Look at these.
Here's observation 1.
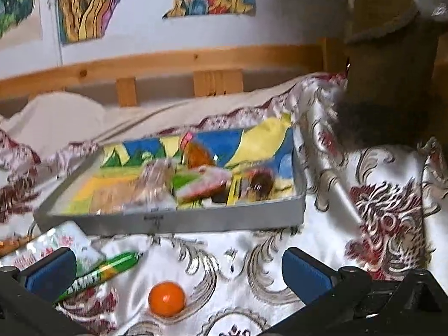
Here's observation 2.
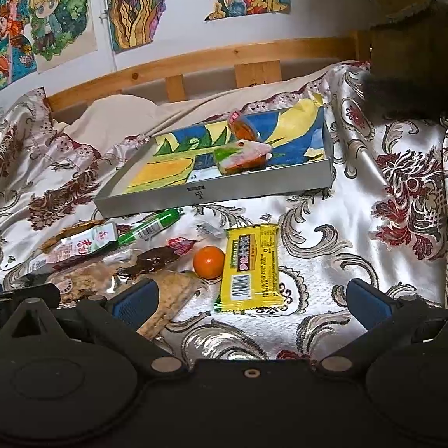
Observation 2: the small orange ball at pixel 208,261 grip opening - 3.2 cm.
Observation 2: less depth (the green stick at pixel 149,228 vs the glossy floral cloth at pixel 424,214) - The glossy floral cloth.
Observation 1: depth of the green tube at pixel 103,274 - 31.1 cm.
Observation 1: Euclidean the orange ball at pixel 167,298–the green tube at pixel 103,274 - 8.1 cm.
